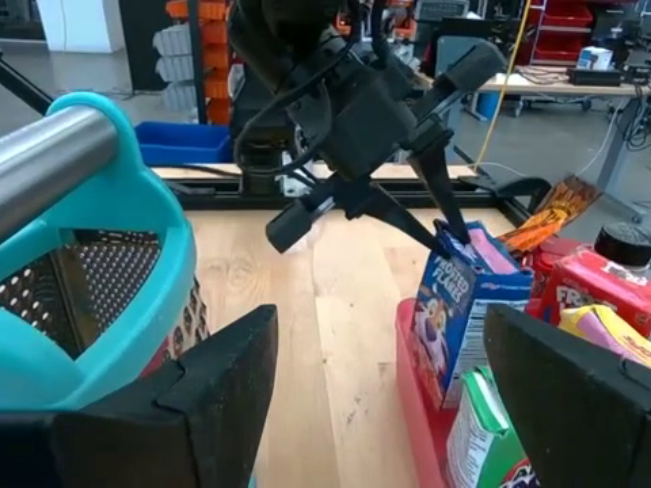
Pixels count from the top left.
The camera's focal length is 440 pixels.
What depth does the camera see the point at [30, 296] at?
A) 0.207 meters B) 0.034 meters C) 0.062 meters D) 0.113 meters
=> A
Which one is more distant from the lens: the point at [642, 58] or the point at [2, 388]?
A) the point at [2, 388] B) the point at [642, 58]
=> B
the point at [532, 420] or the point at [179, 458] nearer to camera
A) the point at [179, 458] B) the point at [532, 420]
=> A
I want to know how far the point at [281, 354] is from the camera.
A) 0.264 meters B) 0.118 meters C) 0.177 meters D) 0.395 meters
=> D
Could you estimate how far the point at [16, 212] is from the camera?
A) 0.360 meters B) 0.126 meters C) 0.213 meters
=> B
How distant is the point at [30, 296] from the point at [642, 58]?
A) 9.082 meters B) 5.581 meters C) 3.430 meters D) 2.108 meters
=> C
